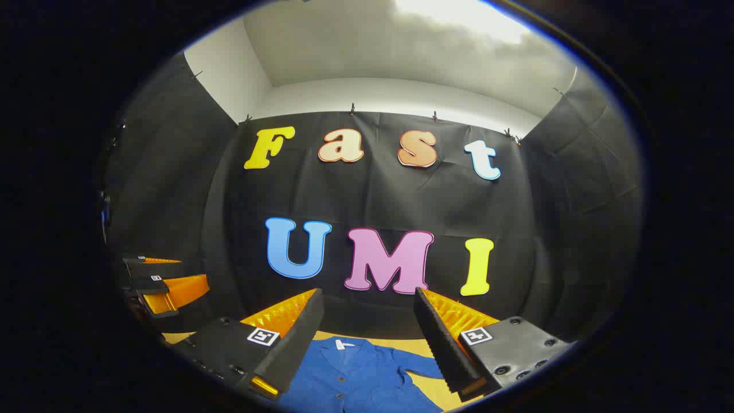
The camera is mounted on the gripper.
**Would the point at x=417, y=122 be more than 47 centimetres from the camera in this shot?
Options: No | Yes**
Yes

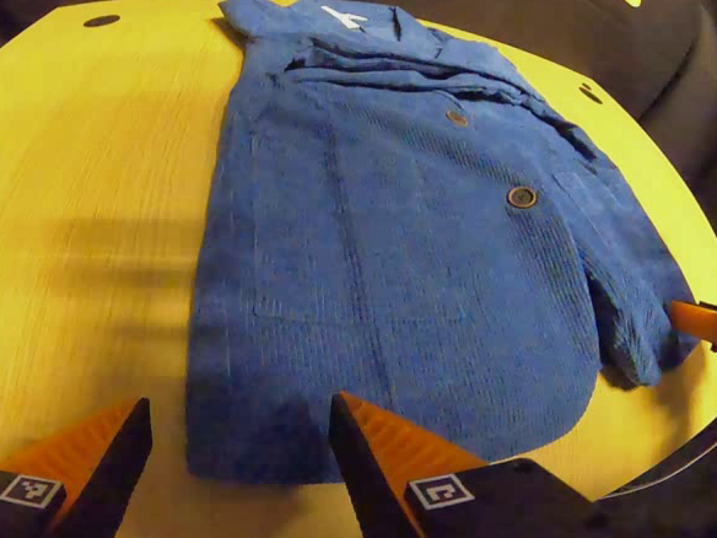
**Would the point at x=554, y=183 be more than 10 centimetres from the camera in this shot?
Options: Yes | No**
Yes

